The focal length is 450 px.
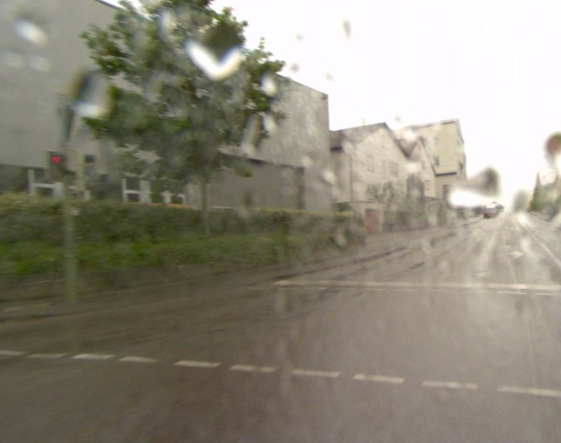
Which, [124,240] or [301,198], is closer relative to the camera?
[124,240]

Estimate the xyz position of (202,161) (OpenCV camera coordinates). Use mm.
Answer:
(-2094, -1769, 14726)

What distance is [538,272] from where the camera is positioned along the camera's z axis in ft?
34.1

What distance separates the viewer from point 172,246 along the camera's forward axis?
1360cm

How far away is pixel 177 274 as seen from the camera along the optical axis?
498 inches

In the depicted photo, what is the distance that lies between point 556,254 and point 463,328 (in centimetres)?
1016

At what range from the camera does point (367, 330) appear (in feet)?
21.3

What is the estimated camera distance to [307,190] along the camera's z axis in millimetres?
33305

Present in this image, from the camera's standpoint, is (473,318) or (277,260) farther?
(277,260)

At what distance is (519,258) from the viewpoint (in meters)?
13.2

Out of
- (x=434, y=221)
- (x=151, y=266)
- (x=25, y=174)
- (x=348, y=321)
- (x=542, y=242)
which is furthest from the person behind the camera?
(x=434, y=221)

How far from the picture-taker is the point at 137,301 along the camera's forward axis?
1082 centimetres

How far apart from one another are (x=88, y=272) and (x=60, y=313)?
1964 millimetres

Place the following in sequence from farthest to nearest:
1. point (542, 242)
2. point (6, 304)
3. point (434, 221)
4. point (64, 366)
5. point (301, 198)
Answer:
point (434, 221), point (301, 198), point (542, 242), point (6, 304), point (64, 366)

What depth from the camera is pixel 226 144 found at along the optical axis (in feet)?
52.7

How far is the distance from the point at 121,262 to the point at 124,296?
1202mm

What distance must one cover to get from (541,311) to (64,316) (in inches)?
347

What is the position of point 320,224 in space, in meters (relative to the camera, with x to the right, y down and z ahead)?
(1.82, 0.15, 18.94)

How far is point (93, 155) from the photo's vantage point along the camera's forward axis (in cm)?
2297

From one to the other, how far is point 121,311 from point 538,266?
10.2 metres

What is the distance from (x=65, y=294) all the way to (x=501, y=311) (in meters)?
9.26

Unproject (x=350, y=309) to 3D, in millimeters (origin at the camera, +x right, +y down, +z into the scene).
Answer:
(1316, 1601, 8025)

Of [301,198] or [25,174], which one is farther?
[301,198]
